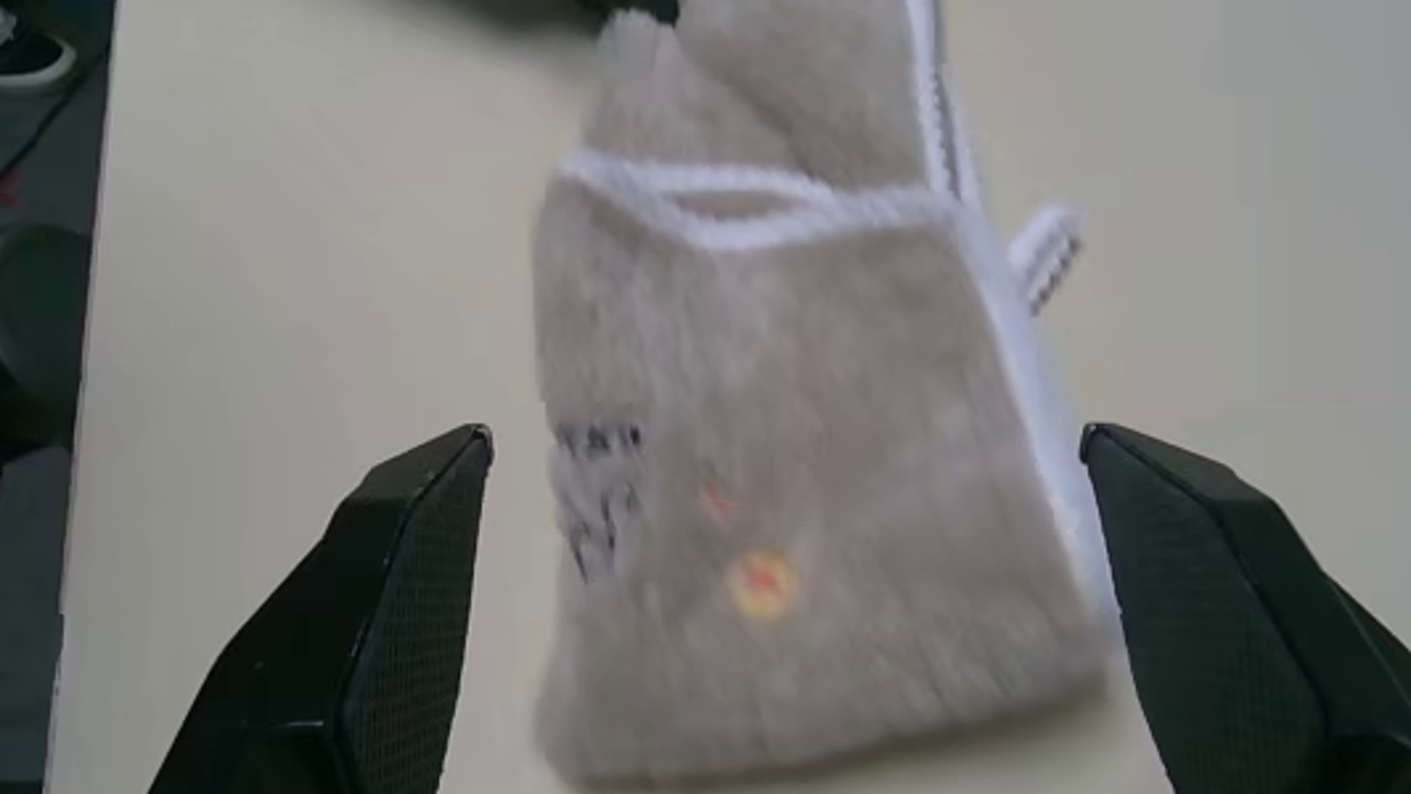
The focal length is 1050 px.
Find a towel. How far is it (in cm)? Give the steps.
Position in the image: (835, 541)
Edge pixels: (536, 323), (1031, 320)
Apparent size = √((1031 - 536)² + (323 - 320)²) = 495 px
Real size ≈ 14.1 cm
Depth = focal length × real size / apparent size = 1050 × 14.1 / 495 = 29.9 cm
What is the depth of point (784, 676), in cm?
26.0
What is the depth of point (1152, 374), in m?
0.287
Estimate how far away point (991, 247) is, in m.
0.299
